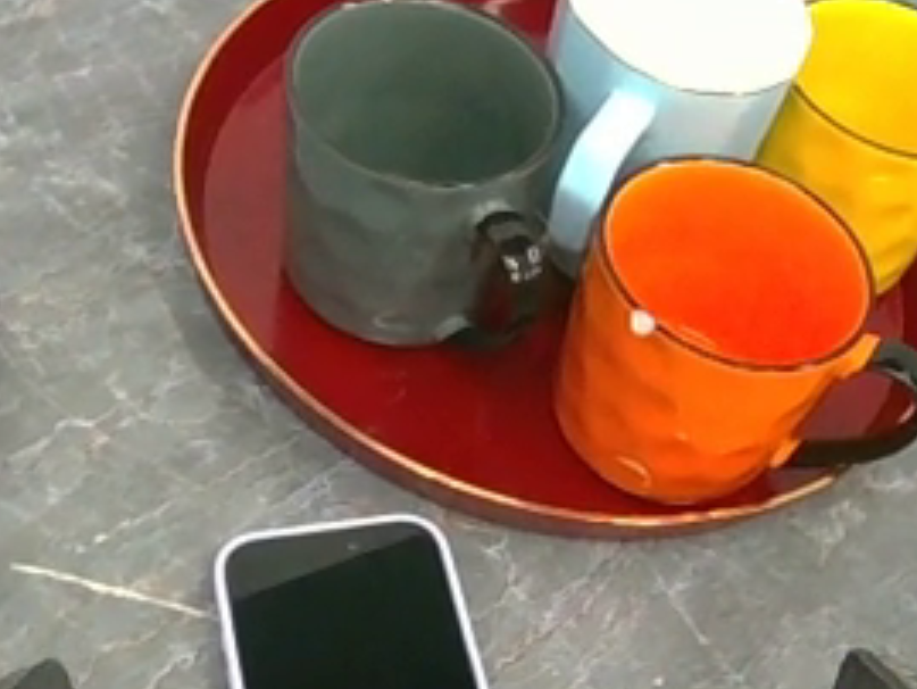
What's the depth of the orange cup in this frame? Tell me briefly. Depth: 46.9 cm.
The red tray is how far from the camera? Tell me briefly. Its depth is about 46.6 cm.
Am I right that the orange cup is wider than 5 cm? (yes/no) yes
